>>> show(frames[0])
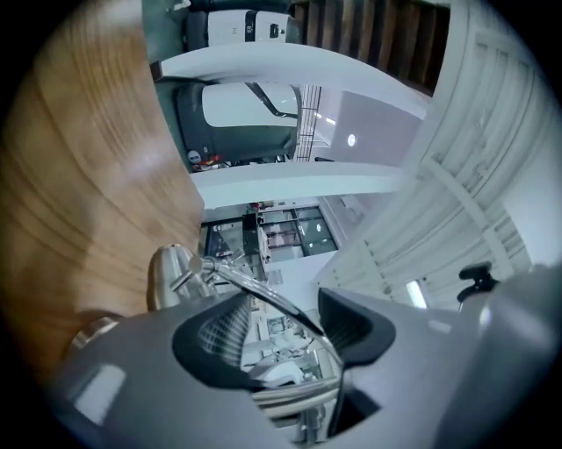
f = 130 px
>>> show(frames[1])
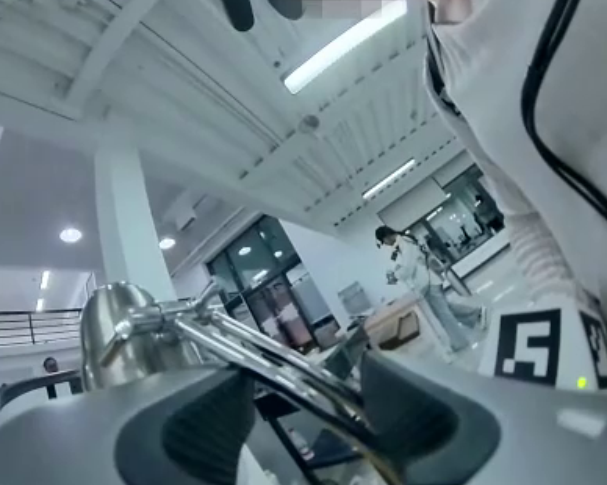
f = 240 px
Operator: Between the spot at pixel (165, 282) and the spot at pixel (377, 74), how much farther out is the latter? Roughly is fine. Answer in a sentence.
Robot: The spot at pixel (377, 74) is more remote from the camera than the spot at pixel (165, 282) by 1.1 m.
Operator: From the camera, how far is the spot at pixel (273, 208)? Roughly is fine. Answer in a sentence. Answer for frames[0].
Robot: Along the camera's viewing axis, the spot at pixel (273, 208) is 7.6 m out.
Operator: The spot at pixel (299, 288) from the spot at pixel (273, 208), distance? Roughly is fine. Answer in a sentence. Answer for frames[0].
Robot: Measured in 3D, the distance from the spot at pixel (299, 288) to the spot at pixel (273, 208) is 4.6 m.
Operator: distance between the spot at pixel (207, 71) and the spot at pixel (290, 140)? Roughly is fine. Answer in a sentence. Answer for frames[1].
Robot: The spot at pixel (207, 71) and the spot at pixel (290, 140) sit about 1.1 m from each other.
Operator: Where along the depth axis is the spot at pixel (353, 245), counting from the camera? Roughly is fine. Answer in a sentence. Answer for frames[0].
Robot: Seen from the camera, the spot at pixel (353, 245) lies at a depth of 2.4 m.
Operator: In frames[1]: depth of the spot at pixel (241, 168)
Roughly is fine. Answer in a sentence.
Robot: The z-distance from the camera to the spot at pixel (241, 168) is 2.4 m.
